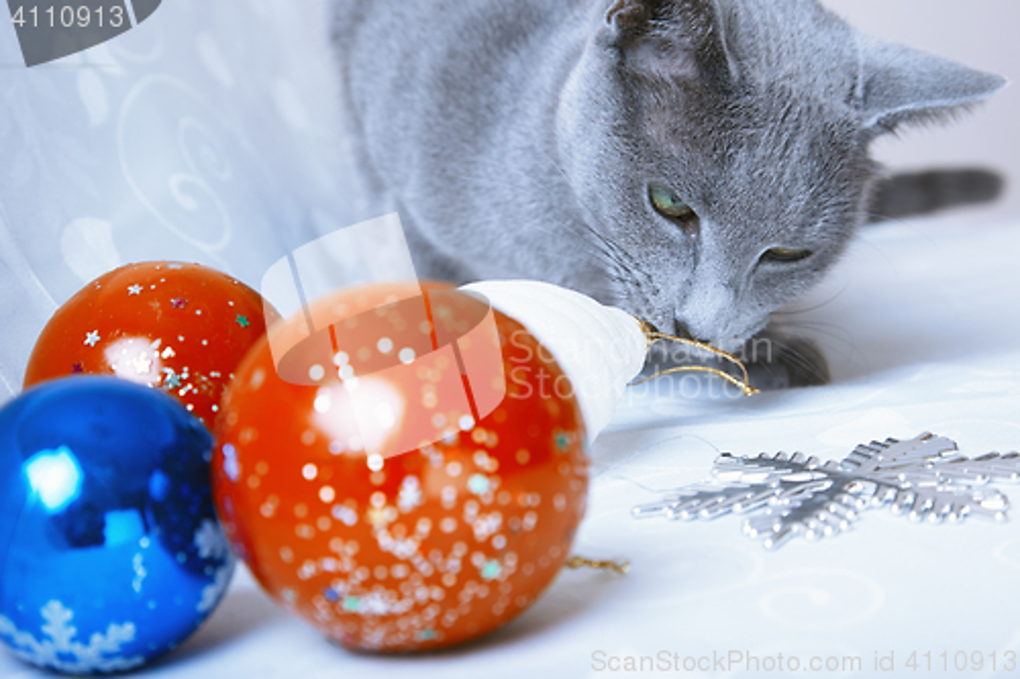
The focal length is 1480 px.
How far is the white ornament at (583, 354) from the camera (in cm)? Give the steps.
Opposite edges: (465, 286), (594, 440)
Actual span ≈ 5.1 cm
Span in the image = √((594 − 465)² + (440 − 286)²) = 201 px
Depth = focal length × actual span ÷ span in the image = 1480 × 5.1 ÷ 201 = 37.6 cm
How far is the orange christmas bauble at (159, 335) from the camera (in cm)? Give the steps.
Opposite edges: (54, 312), (244, 355)
Actual span ≈ 4.7 cm
Span in the image = √((244 − 54)² + (355 − 312)²) = 195 px
Depth = focal length × actual span ÷ span in the image = 1480 × 4.7 ÷ 195 = 35.7 cm
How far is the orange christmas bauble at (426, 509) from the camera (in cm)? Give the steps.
Opposite edges: (211, 476), (589, 478)
Actual span ≈ 7.3 cm
Span in the image = √((589 − 211)² + (478 − 476)²) = 378 px
Depth = focal length × actual span ÷ span in the image = 1480 × 7.3 ÷ 378 = 28.6 cm
